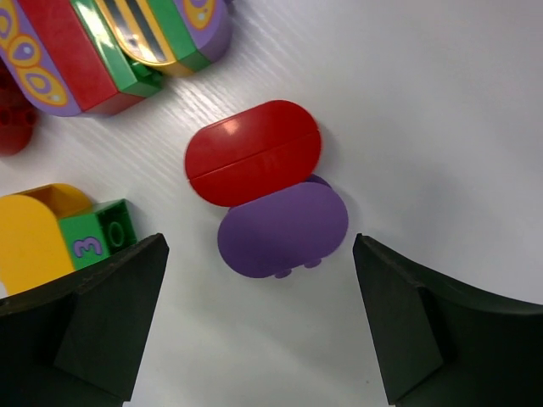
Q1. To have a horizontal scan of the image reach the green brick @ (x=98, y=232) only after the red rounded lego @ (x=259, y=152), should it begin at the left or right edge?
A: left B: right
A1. B

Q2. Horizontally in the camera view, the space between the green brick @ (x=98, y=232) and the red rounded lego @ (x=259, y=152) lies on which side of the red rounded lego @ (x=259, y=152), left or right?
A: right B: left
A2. B

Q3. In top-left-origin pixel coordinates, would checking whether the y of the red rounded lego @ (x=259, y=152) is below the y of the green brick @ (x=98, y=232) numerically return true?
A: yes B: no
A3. A

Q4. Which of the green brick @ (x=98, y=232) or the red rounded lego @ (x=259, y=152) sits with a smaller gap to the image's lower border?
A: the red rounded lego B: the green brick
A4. B

